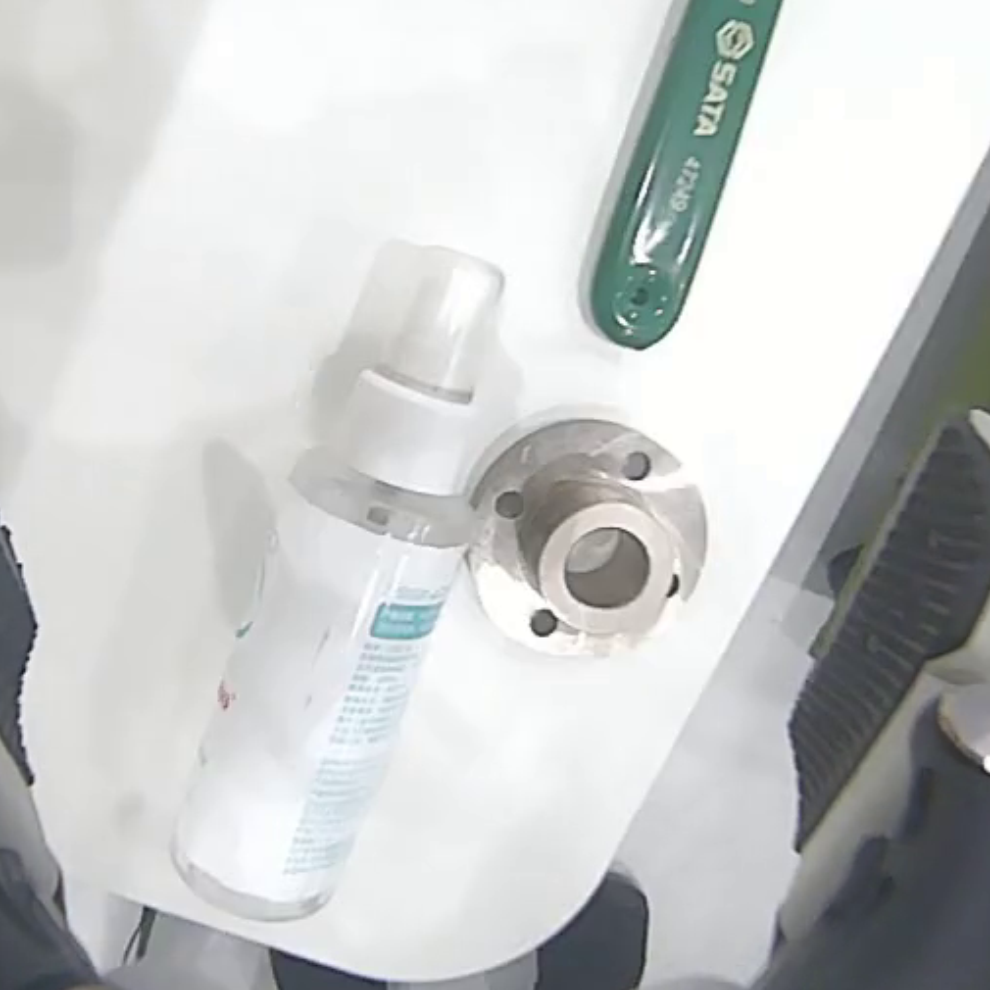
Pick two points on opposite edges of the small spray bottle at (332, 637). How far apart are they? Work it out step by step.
Real size ≈ 14.3 cm
Edges: (241, 914), (460, 255)
Size in the image = √((460 − 241)² + (914 − 255)²) = 694 px
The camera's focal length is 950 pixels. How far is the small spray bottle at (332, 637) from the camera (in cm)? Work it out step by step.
Depth = focal length × real size / size in the image = 950 × 14.3 / 694 = 19.6 cm
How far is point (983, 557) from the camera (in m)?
0.088
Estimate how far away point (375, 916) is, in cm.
23.7
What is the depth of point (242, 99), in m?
0.196
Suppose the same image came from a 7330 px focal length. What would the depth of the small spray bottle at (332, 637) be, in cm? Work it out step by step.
Depth = focal length × real size / size in the image = 7330 × 14.3 / 694 = 151.0 cm
